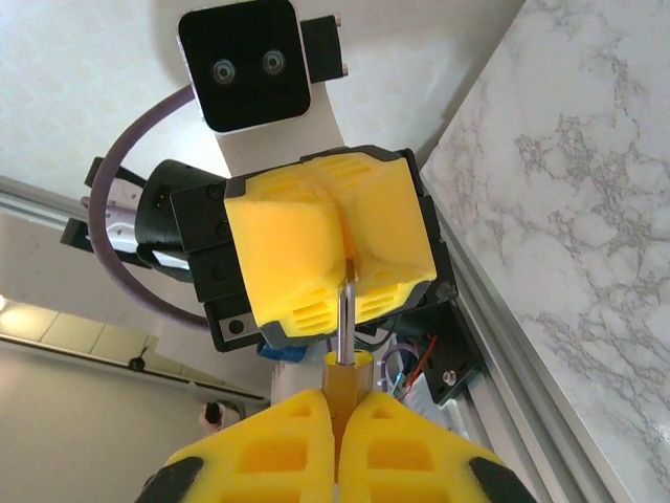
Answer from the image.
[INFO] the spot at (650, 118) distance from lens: 0.30 m
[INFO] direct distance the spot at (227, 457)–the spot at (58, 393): 3.54 m
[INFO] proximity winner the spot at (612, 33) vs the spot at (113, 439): the spot at (612, 33)
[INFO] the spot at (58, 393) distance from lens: 2.87 m
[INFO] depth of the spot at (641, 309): 0.26 m
